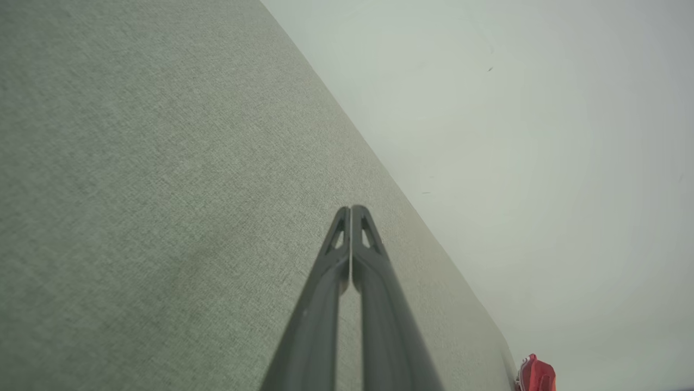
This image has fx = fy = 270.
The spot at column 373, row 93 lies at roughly 573 mm from the camera.
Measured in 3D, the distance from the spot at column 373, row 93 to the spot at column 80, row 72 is 494 mm.
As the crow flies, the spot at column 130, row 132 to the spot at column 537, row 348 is 1181 mm.
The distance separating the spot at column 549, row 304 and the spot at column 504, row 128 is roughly 579 mm.
